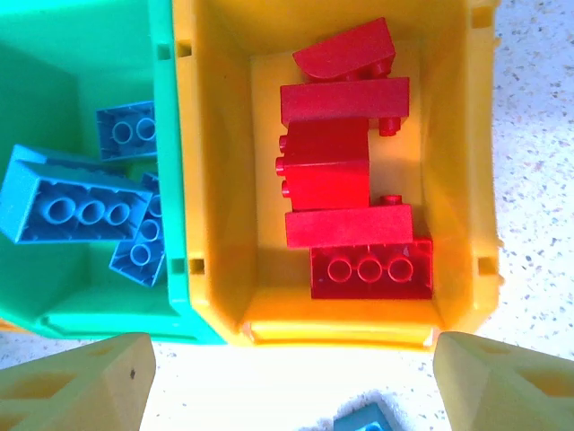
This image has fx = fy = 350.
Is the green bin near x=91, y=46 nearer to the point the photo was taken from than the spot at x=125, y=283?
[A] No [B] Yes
[B] Yes
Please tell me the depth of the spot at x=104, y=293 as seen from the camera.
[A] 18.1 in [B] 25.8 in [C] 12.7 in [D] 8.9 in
[D] 8.9 in
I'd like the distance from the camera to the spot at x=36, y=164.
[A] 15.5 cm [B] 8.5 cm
[A] 15.5 cm
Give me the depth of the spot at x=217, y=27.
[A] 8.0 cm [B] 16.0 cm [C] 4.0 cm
[B] 16.0 cm
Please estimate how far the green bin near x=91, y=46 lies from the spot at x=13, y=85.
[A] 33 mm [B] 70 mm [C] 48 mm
[C] 48 mm
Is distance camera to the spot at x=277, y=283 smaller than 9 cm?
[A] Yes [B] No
[B] No
